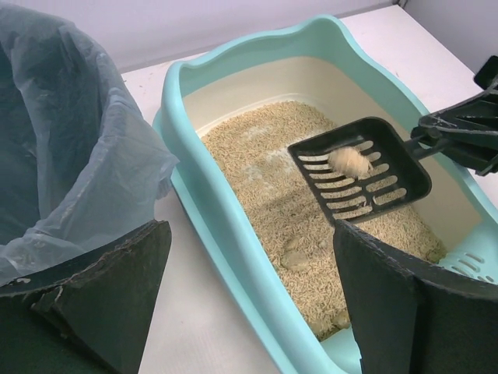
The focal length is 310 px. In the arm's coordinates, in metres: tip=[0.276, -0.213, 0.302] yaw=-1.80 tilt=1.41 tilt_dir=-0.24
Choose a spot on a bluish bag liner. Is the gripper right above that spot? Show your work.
Bluish bag liner: pixel (87, 167)
Spot straight below the gripper: (234, 300)
Error right in the image ~ -0.092 m
Error up in the image ~ 0.036 m
Image right, in the arm's axes = (cos(yaw), sin(yaw)) = (cos(-1.80), sin(-1.80)) = (-0.227, -0.974)
Image up, in the arm's axes = (-sin(yaw), cos(yaw)) = (0.974, -0.227)
Move = error right * image right + error up * image up = -0.092 * (-0.227, -0.974) + 0.036 * (0.974, -0.227) = (0.056, 0.081) m
New position = tip + move = (0.276, -0.213) + (0.056, 0.081) = (0.332, -0.132) m
Length of the move = sqrt(0.056**2 + 0.081**2) = 0.098 m
Lined up (within 0.02 m)? 0.098 >= 0.02, so no
